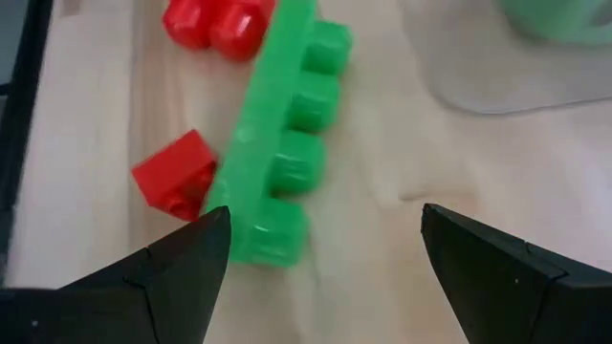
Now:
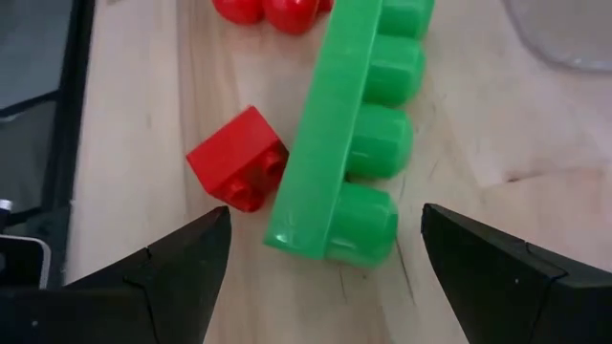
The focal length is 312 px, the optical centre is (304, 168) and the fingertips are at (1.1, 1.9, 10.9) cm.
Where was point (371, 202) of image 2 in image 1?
[288, 214]
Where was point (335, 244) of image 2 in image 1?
[258, 249]
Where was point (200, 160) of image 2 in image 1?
[144, 174]
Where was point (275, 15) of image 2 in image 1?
[220, 44]
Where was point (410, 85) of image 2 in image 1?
[328, 115]
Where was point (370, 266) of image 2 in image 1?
[289, 268]
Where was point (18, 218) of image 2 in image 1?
out of view
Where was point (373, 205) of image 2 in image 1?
[289, 217]
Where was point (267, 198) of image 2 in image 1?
[200, 210]
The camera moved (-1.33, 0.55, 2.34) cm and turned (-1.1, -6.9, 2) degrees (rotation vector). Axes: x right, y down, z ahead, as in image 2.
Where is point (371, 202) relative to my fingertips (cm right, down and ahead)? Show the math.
Match in image 1: (288, 214)
Lens distortion: small
With the camera's turn undone = (288, 214) rotated by (1.1, 6.9, -2) degrees = (327, 208)
Disparity in x = 327 - 371 = -44 px
Pixels from centre = 327 - 304 = 23 px
Depth = (focal length × move right - pixels from centre × move ahead) / disparity = (312 × (-1.33) - 23 × 2.34) / (-44) = (-414.96 - 53.82) / (-44) = -468.78 / (-44) = 10.7 cm
Right of the camera = (x - centre x) × depth / focal length = (371 - 304) × 10.7 / 312 = 2.3 cm
Down from the camera = (y - centre y) × depth / focal length = (202 - 168) × 10.7 / 312 = 1.2 cm
Offset = (right, down, depth) - fingertips = (2.3, 1.2, 10.7) - (1.1, 1.9, 10.9) = (1.2, -0.7, -0.2) cm
Between the fingers? yes
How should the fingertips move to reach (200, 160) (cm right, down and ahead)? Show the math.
Match in image 1: (144, 174)
Lens distortion: small, but the shift is too small to rely on once the turn is undone
Depth ≈ 11.3 cm
Right of the camera = (x - centre x) × depth / focal length = (200 - 304) × 11.3 / 312 = -3.8 cm
Down from the camera = (y - centre y) × depth / focal length = (160 - 168) × 11.3 / 312 = -0.3 cm
Offset = (right, down, depth) - fingertips = (-3.8, -0.3, 11.3) - (1.1, 1.9, 10.9) = (-4.9, -2.2, 0.4) cm
Between the fingers? no
